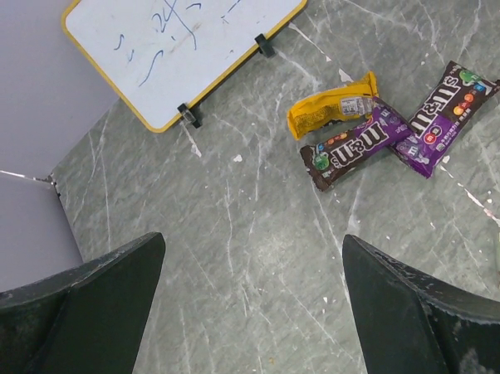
How far ahead of the fingertips, in the direction they point, is the purple packet at (462, 91)? -> About 221 millimetres, forward only.
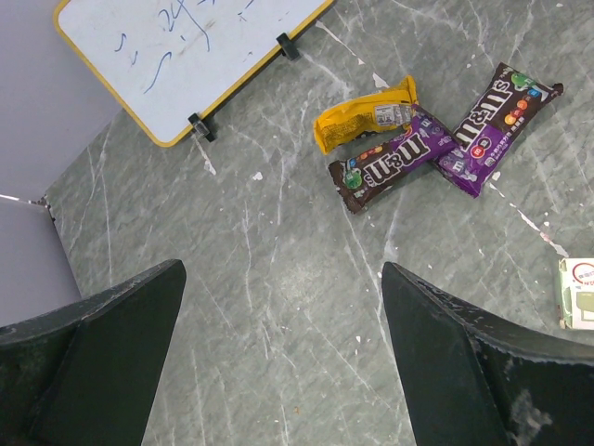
How far ahead of the fingertips, in the direction they point, is the purple packet at (512, 99)? -> About 214 millimetres, forward only.
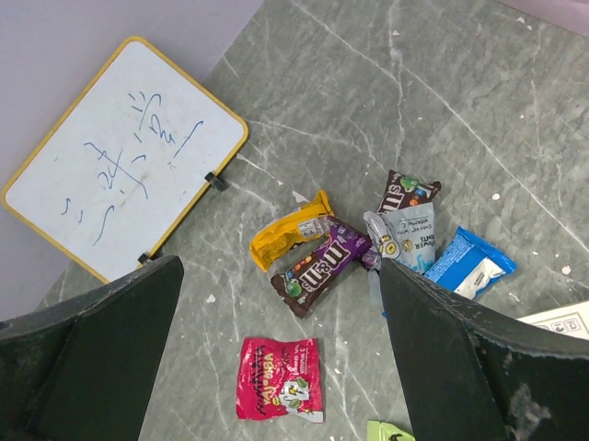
How far ahead of the fingertips, in the direction they point, is the yellow wrapper at (304, 225)? -> About 186 millimetres, forward only.
